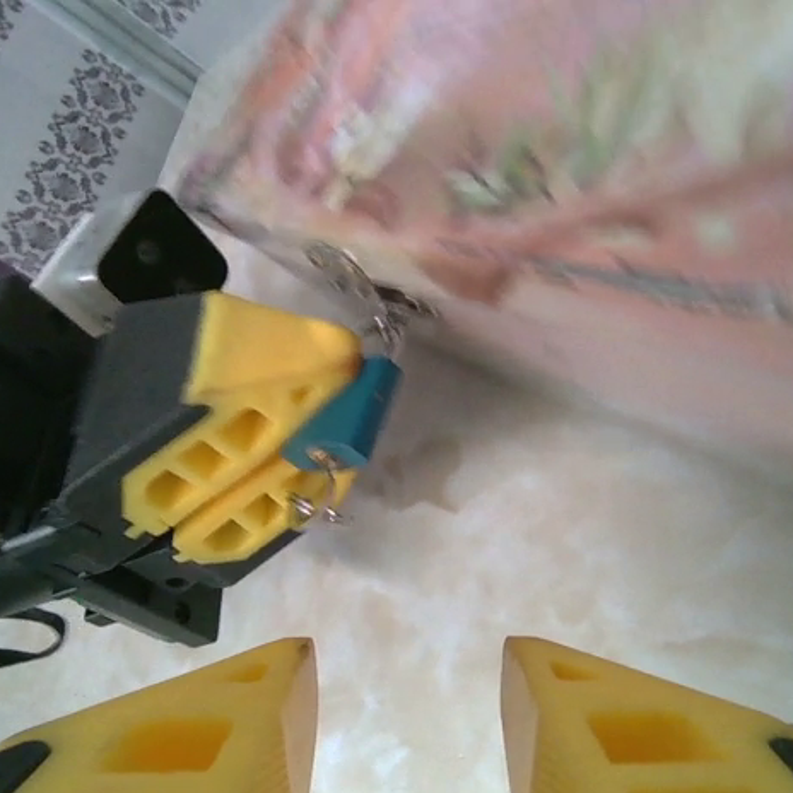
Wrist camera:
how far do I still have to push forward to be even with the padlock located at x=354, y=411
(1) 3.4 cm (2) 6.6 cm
2

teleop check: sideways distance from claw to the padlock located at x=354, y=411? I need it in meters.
Left 0.012 m.

